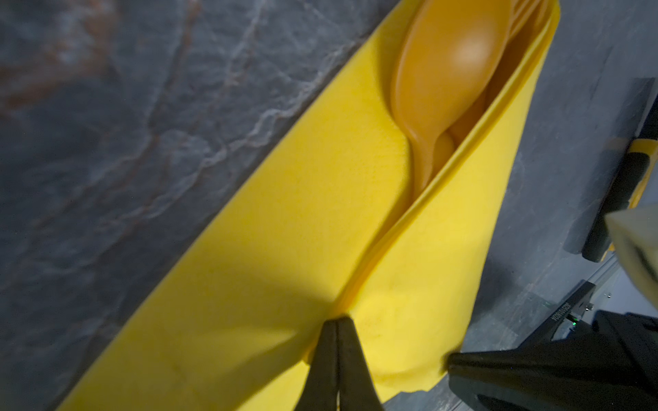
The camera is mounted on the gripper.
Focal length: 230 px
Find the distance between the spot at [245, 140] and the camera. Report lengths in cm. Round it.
6 centimeters
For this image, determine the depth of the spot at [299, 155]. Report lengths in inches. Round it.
3 inches
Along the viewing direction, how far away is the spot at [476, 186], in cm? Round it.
10 centimeters
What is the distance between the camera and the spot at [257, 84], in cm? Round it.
6 centimeters
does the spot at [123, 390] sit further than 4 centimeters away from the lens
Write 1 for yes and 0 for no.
1
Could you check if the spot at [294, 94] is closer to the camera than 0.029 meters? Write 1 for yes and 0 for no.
0
